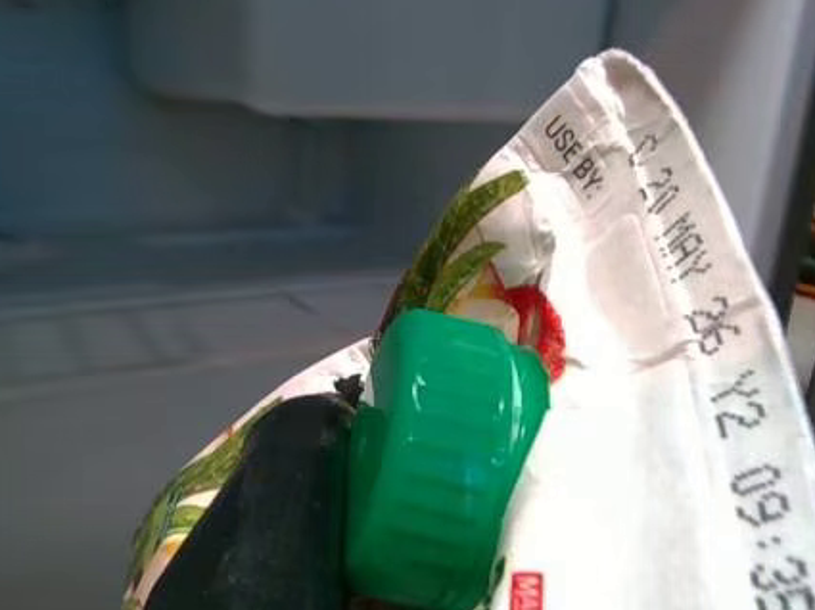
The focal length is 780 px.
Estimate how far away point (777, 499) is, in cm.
6.1
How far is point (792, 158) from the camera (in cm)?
29.5
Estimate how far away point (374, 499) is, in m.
0.069
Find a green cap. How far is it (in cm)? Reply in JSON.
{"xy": [455, 401], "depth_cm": 7.0}
